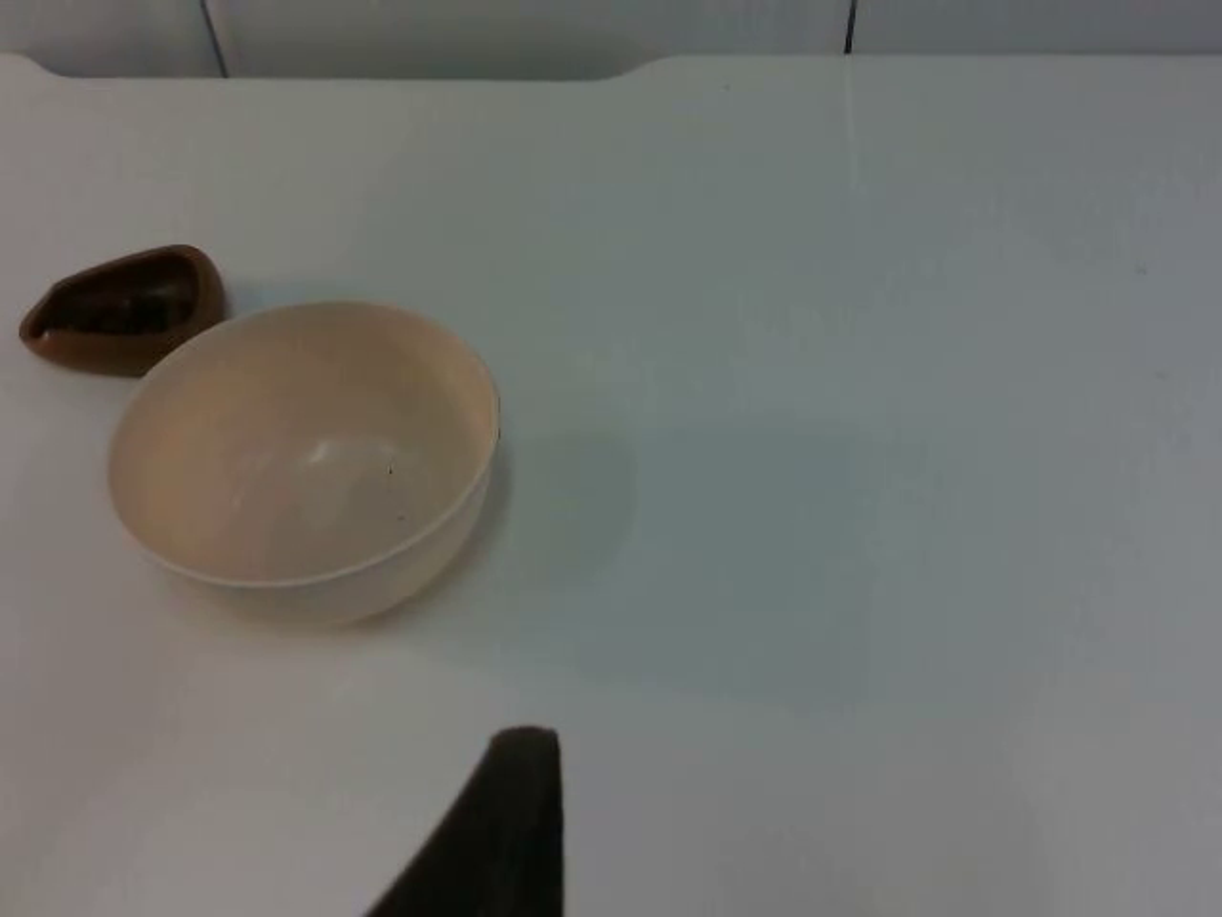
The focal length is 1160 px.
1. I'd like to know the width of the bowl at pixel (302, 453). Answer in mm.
Maybe 143 mm.
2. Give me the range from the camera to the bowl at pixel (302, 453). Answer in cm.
50.8 cm from the camera.
